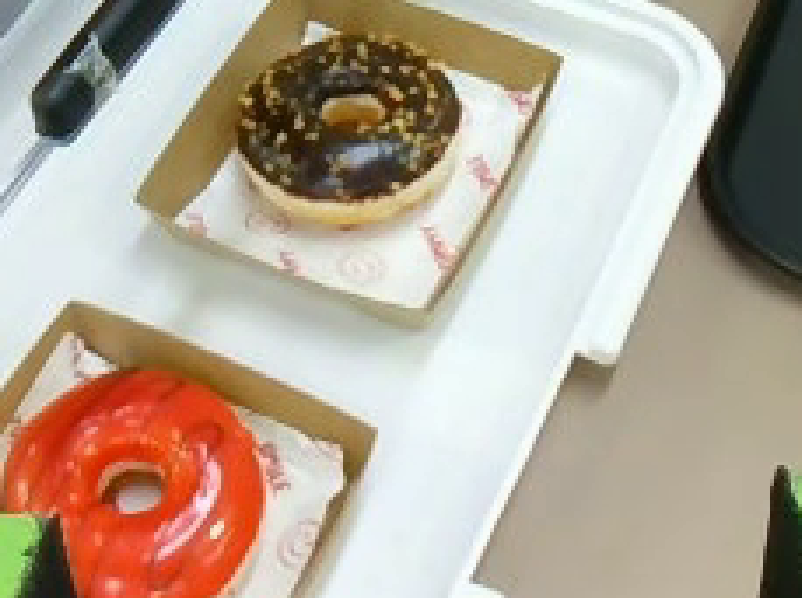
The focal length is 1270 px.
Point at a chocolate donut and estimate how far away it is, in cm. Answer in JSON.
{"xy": [348, 127], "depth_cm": 51.5}
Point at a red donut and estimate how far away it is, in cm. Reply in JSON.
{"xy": [148, 564], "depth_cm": 39.4}
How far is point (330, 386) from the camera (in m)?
0.47
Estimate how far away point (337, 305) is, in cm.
49.0
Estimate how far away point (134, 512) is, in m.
0.42
